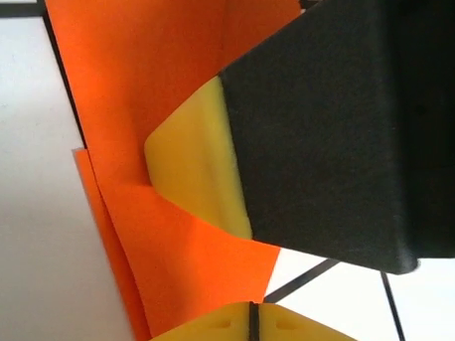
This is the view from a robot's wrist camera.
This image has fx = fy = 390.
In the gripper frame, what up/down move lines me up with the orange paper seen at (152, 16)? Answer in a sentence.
Go 64 mm up.

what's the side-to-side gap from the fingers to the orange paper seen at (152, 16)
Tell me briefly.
31 mm to the left or so.

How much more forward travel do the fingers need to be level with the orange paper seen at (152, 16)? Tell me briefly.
Close to 59 mm.

